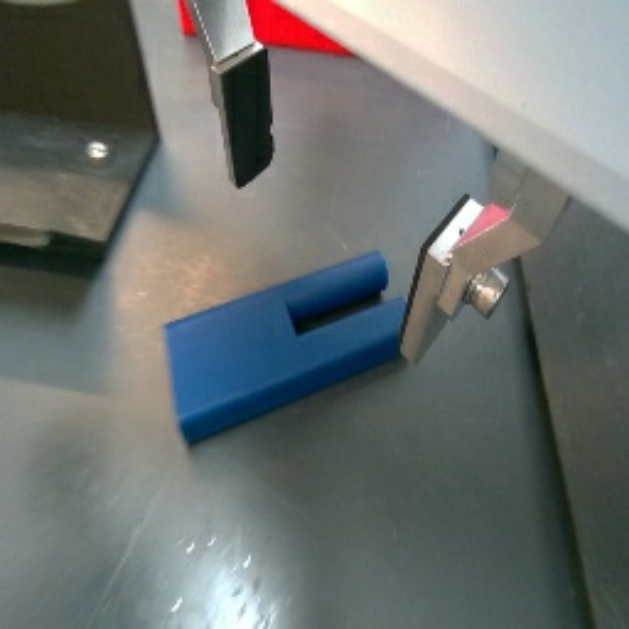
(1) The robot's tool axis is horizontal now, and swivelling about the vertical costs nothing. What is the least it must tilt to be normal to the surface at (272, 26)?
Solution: 1 degree
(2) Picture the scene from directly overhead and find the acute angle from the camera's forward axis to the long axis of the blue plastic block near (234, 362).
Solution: 65 degrees
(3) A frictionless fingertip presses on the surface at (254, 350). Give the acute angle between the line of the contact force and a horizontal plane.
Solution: 90 degrees
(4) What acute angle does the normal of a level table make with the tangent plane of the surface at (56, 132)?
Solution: 89 degrees
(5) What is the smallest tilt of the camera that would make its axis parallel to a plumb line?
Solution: 37 degrees
